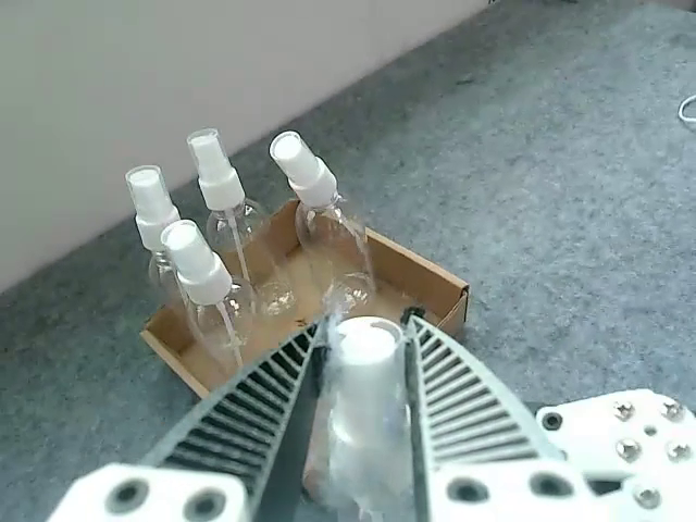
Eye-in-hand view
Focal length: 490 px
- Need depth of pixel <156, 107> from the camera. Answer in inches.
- 17.2 inches, roughly.
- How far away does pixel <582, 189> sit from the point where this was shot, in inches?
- Somewhere near 14.6 inches.
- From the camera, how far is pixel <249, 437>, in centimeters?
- The camera is 9.3 centimeters from pixel <249, 437>.
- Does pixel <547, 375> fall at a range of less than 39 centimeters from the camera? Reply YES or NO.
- YES
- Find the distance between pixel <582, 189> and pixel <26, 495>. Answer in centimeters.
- Best guess: 42.4 centimeters.
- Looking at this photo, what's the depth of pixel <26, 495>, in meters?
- About 0.293 meters from the camera.
